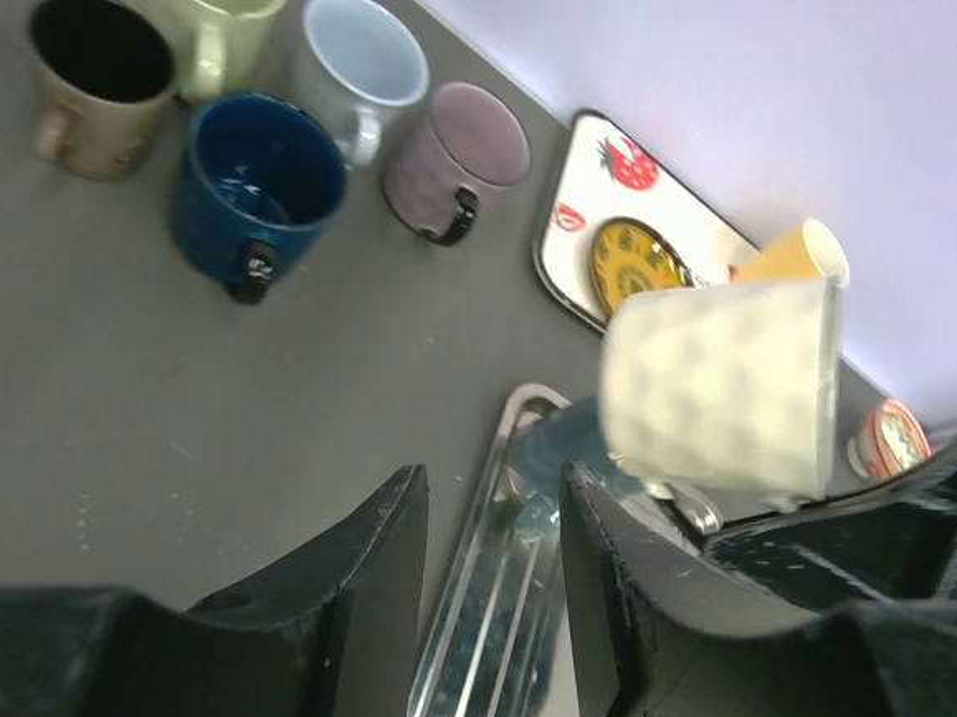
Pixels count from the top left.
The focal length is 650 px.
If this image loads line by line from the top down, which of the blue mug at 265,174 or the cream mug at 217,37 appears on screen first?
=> the cream mug
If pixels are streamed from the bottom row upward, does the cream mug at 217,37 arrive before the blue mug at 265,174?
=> no
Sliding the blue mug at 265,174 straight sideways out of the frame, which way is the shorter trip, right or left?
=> left
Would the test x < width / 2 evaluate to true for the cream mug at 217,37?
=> yes
